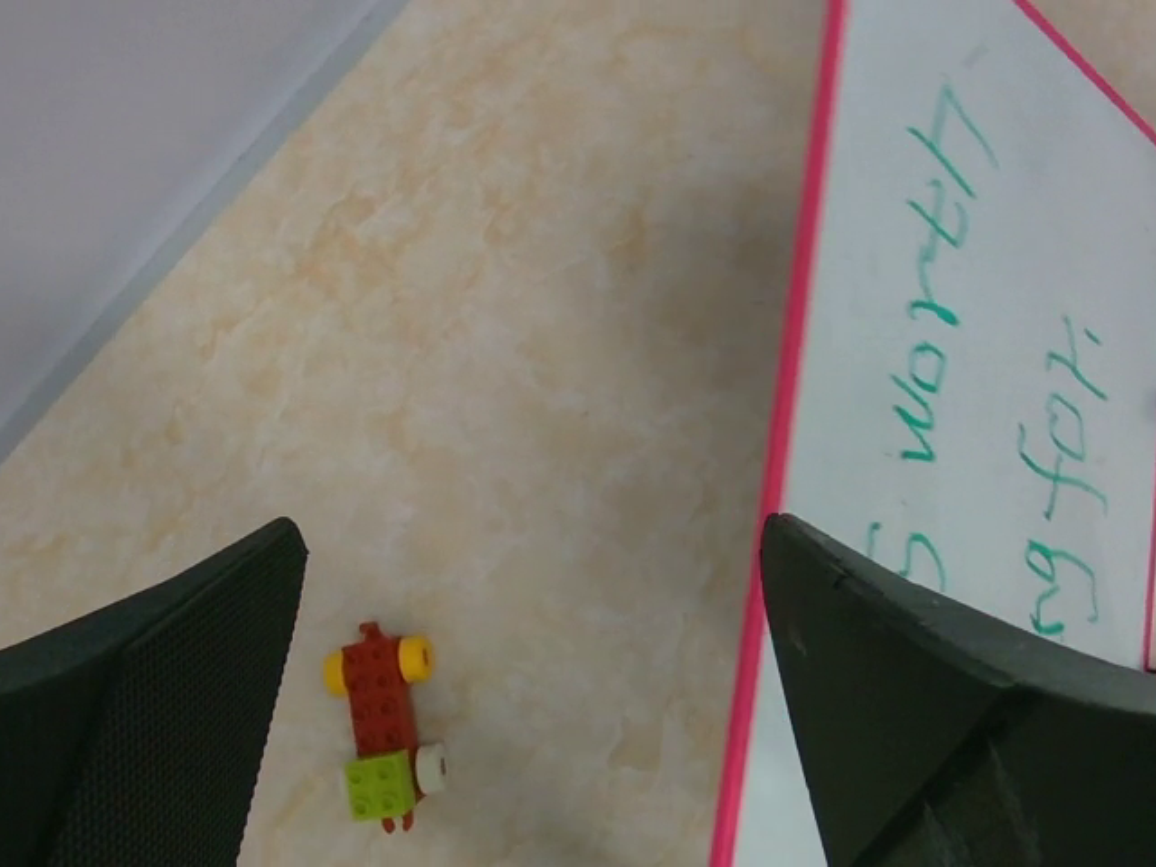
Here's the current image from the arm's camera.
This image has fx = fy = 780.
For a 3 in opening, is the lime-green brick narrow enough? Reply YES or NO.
YES

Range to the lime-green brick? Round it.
17 in or so.

